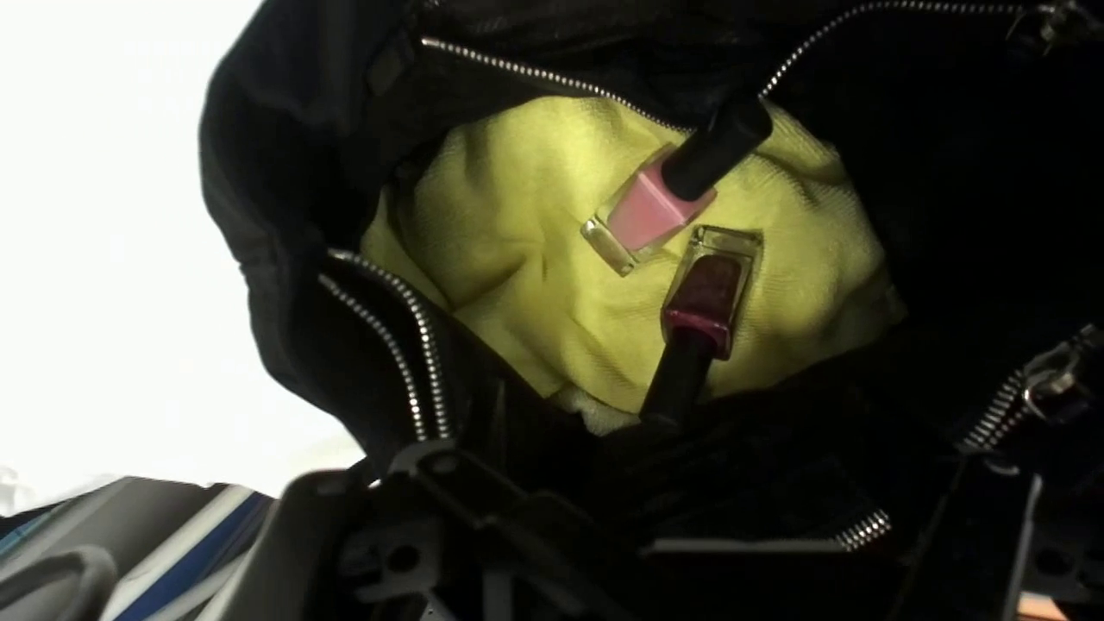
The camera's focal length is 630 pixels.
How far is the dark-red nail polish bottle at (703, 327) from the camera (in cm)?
22.4
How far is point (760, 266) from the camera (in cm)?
24.6
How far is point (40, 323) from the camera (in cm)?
45.2
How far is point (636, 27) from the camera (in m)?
0.195
